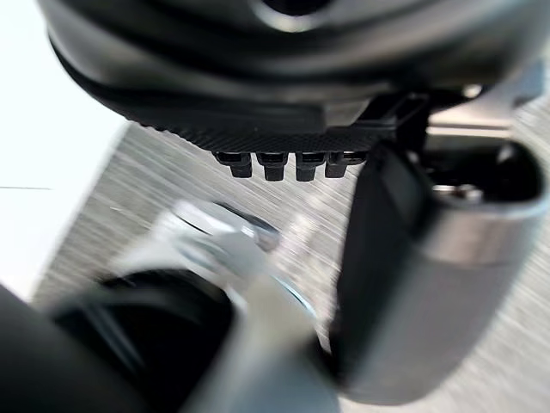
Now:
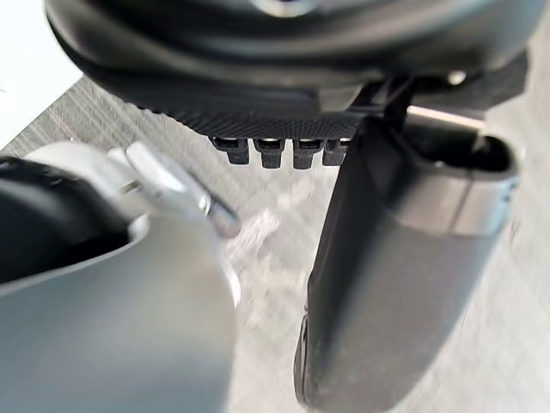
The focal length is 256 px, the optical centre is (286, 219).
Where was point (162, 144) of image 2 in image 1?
[190, 186]
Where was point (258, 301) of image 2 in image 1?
[320, 299]
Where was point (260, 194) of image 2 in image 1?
[290, 200]
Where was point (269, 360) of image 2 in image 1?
hidden
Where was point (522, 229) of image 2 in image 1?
out of view
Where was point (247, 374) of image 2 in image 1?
hidden
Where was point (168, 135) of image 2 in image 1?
[191, 176]
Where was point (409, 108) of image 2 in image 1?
moved
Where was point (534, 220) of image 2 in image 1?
out of view
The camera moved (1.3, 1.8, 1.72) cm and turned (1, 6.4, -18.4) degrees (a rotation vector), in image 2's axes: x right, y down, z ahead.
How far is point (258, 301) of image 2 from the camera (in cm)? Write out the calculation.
Match in image 1: (320, 299)
Lens distortion: small
Corrected for the turn = (320, 299) rotated by (-1, -6.4, 18.4) degrees = (264, 306)
Shift in x = 264 − 258 = 6 px, too small to triangulate
Depth by eye ≈ 63.4 cm
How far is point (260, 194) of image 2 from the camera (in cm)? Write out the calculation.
Match in image 1: (290, 200)
Lens distortion: small
Corrected for the turn = (290, 200) rotated by (-1, -6.4, 18.4) degrees = (267, 202)
Shift in y = 202 − 194 = 8 px, too small to triangulate
Depth by eye ≈ 60.9 cm
